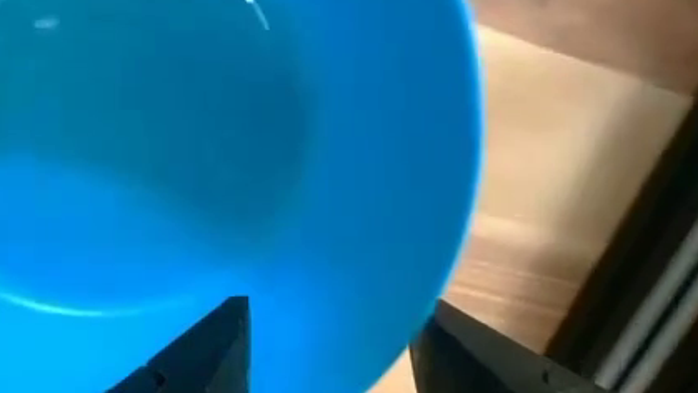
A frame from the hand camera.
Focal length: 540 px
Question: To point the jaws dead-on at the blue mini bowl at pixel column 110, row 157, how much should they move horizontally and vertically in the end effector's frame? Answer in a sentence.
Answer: The gripper should go 54 millimetres to the left and 24 millimetres up.

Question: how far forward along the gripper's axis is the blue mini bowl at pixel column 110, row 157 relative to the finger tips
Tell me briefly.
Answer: 36 millimetres along the approach axis.

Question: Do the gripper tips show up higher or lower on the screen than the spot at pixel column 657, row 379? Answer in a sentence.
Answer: The gripper tips are higher in the picture.

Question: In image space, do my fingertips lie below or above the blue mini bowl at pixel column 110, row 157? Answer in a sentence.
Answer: The fingertips appear below the blue mini bowl at pixel column 110, row 157 in the shot.

